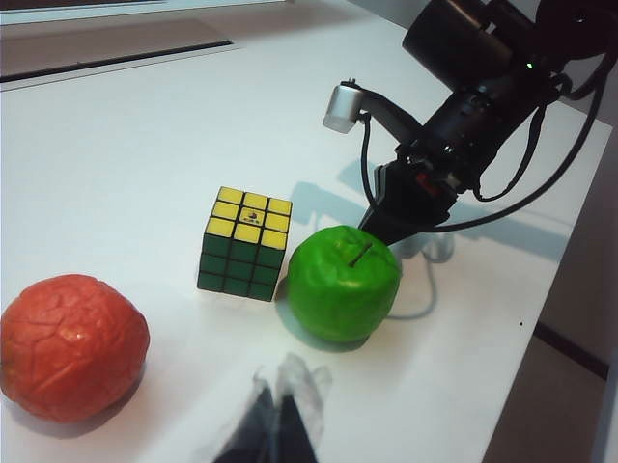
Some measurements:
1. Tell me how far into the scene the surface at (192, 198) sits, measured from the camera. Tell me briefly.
Approximately 405 mm.
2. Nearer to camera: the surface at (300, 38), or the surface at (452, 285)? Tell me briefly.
The surface at (452, 285), it seems.
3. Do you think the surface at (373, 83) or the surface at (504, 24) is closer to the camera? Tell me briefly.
The surface at (504, 24) is the nearer one.
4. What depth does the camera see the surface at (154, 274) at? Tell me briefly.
Roughly 330 mm.
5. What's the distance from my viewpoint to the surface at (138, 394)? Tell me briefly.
About 262 mm from the camera.
